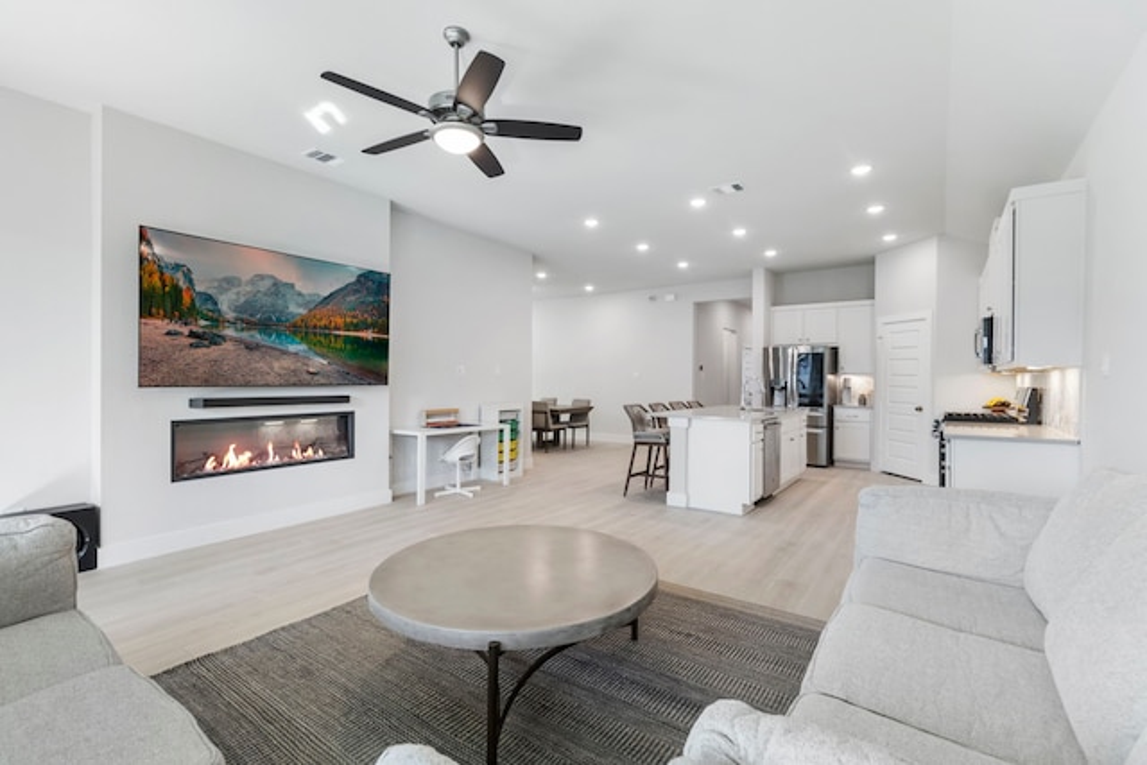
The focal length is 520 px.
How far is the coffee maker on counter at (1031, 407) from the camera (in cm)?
454.7
